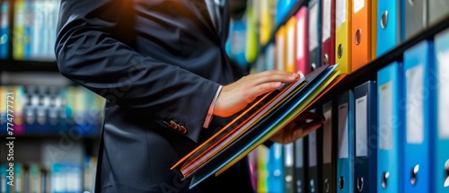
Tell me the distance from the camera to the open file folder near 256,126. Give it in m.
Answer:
1.50 metres
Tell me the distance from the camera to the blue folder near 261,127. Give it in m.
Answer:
1.51 metres
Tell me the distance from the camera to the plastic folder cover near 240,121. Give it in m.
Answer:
1.57 metres
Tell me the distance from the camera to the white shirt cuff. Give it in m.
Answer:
1.56 metres
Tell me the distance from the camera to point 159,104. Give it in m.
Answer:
1.57 metres
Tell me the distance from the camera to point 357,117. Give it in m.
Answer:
1.68 metres
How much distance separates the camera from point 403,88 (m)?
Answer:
1.51 metres
